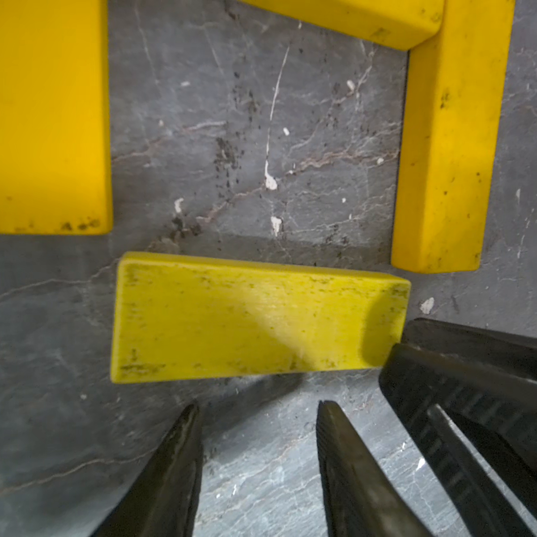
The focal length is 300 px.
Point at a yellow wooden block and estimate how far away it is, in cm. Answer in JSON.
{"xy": [457, 66], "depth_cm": 9.2}
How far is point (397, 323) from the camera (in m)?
0.10
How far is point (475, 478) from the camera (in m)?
0.07
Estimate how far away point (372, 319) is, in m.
0.09
